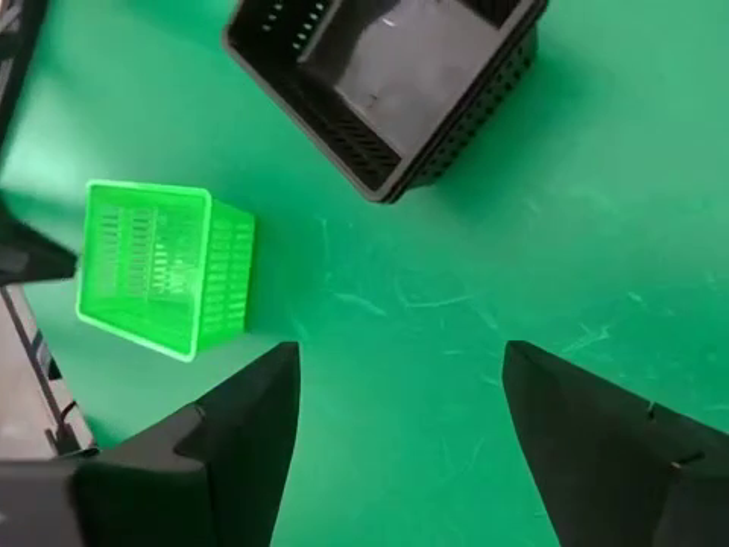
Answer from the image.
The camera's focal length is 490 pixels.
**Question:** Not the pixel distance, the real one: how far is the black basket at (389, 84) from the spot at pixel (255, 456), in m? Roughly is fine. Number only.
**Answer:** 0.26

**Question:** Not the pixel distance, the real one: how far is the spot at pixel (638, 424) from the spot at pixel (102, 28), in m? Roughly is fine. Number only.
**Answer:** 0.57

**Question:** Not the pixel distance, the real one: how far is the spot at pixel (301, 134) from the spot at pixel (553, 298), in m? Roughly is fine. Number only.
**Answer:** 0.20

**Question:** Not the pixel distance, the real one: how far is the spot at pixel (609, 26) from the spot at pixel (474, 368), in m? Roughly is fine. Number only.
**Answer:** 0.18

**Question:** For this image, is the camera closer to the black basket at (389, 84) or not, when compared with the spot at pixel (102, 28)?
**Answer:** Yes.

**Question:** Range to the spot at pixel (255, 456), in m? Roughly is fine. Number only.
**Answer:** 0.07

